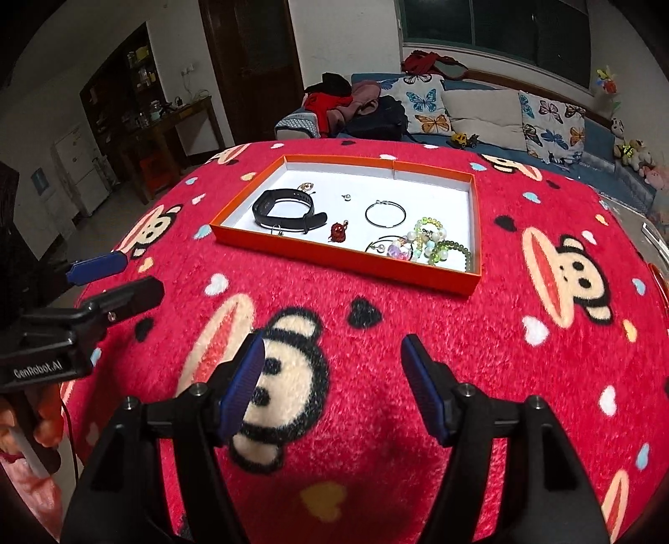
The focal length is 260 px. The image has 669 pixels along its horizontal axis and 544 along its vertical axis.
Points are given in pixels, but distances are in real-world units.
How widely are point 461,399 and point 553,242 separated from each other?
0.29m

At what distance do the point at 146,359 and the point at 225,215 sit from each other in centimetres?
19.2

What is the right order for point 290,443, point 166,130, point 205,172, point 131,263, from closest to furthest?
1. point 290,443
2. point 131,263
3. point 205,172
4. point 166,130

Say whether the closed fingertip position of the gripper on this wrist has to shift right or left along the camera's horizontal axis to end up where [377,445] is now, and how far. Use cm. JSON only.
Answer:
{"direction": "right", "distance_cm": 2.5}

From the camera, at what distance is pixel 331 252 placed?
225 mm

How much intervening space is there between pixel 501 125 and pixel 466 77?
47.1 centimetres

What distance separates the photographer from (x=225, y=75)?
63.10 inches

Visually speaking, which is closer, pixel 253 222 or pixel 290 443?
pixel 290 443

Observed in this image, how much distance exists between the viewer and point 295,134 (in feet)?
3.73

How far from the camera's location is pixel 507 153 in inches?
43.79

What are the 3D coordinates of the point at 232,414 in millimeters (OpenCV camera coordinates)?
(-35, 47, 73)

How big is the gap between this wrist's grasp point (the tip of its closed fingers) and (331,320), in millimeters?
77

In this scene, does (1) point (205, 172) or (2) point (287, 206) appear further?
(1) point (205, 172)

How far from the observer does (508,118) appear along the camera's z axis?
112.5 centimetres

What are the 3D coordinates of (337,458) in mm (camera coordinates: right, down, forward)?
(1, 117, 134)

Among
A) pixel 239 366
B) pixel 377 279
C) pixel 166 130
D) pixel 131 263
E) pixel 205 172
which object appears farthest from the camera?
pixel 166 130

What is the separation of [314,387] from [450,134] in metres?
1.59

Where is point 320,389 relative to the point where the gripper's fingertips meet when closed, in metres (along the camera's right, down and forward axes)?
(-0.012, 0.044, 0.039)

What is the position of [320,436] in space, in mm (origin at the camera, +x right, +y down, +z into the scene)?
(-10, 107, 145)

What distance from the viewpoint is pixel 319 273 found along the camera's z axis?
9.45 inches

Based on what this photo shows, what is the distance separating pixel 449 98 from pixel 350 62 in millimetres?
797

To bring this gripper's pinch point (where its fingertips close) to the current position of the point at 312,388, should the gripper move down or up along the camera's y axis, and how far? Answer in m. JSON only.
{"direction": "down", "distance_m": 0.044}

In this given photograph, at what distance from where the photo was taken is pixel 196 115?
1928 mm

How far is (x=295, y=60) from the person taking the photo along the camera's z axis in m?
1.48

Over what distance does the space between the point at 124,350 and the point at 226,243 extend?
0.580ft

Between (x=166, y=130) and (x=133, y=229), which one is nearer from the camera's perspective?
(x=133, y=229)

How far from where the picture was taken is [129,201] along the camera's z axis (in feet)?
7.32
